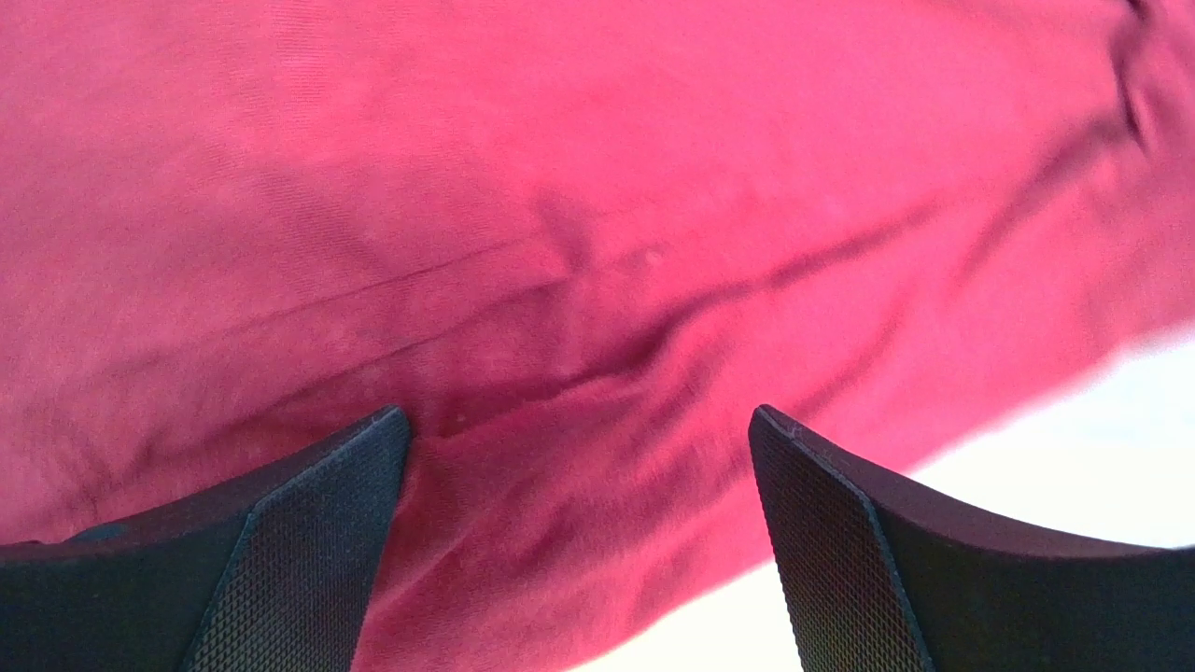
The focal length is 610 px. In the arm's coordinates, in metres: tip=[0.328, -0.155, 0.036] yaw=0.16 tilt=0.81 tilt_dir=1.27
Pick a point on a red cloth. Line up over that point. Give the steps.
Red cloth: pixel (579, 225)
Spot straight below the gripper: (547, 401)
Error right in the image ≈ 0.010 m
Error up in the image ≈ 0.048 m
Image right, in the arm's axes = (cos(yaw), sin(yaw)) = (cos(0.16), sin(0.16)) = (0.987, 0.159)
Image up, in the arm's axes = (-sin(yaw), cos(yaw)) = (-0.159, 0.987)
Move = error right · image right + error up · image up = 0.010 · (0.987, 0.159) + 0.048 · (-0.159, 0.987) = (0.002, 0.049) m
New position = tip + move = (0.328, -0.155) + (0.002, 0.049) = (0.330, -0.106) m
Length of the move = √(0.002² + 0.049²) = 0.049 m
Already lined up (within 0.02 m)? 0.049 ≥ 0.02, so no
